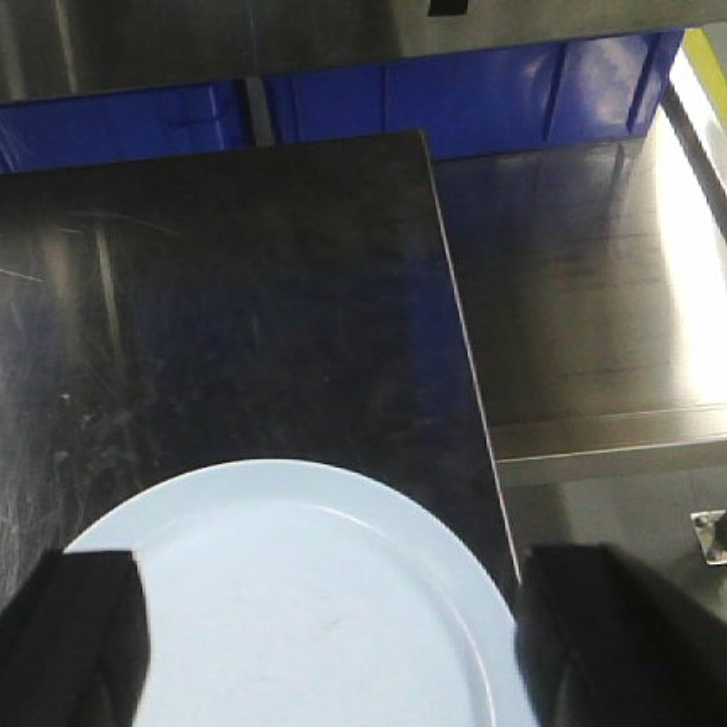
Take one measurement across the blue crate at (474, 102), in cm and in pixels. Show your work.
True size ≈ 43.5 cm
Opposite edges: (274, 126), (665, 81)
Size in the image = √((665 - 274)² + (126 - 81)²) = 394 px
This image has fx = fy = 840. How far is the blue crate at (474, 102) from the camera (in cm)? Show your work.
Distance = focal length · true size / size in the image = 840 · 43.5 / 394 = 92.7 cm
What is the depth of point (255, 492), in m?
0.332
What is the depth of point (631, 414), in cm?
81.1
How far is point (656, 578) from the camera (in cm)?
9.9
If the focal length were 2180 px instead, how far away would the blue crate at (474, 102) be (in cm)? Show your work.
Distance = focal length · true size / size in the image = 2180 · 43.5 / 394 = 240.7 cm
